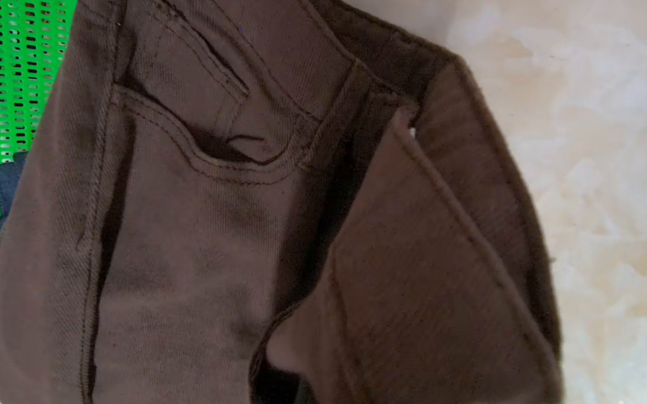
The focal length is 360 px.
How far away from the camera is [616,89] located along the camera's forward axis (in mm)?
150

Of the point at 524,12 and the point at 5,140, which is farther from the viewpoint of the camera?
the point at 5,140

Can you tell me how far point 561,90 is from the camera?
161 mm

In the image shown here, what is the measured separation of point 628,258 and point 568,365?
2.24 inches

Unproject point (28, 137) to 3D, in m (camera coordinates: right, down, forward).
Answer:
(-0.320, -0.066, 0.400)

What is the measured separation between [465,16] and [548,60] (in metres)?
0.044

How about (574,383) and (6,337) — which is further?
(6,337)

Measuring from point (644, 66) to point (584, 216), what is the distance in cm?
6.2

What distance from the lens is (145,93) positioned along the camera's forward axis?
16.9 centimetres

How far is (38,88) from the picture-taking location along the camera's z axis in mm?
391

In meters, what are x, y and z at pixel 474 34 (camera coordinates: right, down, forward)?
(0.076, -0.078, 0.177)

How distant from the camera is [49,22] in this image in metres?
0.378

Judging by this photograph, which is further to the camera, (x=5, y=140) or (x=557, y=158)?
(x=5, y=140)

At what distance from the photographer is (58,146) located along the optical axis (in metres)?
0.167

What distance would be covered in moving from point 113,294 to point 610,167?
247 millimetres

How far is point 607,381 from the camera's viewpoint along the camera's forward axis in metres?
0.168

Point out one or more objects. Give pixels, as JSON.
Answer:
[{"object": "brown trousers", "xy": [205, 205]}]

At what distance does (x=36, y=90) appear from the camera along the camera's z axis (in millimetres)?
389
